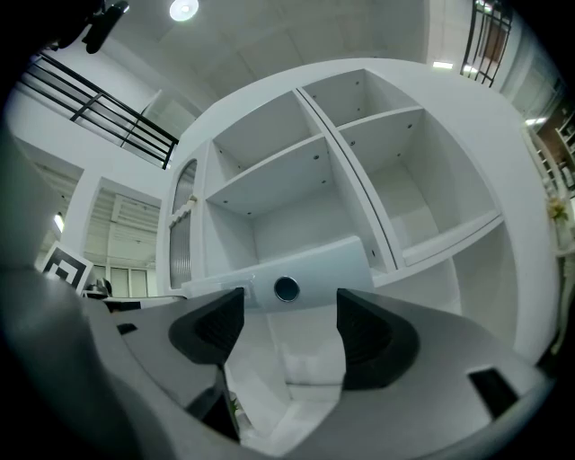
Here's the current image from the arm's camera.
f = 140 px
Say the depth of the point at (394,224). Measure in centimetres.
The distance between the lens and the point at (394,224) is 38.3 cm.

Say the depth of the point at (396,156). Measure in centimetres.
The distance between the lens and the point at (396,156) is 37.2 cm.

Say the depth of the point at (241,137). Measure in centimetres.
The distance between the lens and the point at (241,137) is 53.0 cm.

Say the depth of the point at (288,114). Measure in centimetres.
The distance between the lens and the point at (288,114) is 47.1 cm.

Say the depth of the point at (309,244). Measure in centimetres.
The distance between the lens and the point at (309,244) is 48.2 cm.

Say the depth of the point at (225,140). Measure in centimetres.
The distance between the lens and the point at (225,140) is 52.1 cm.

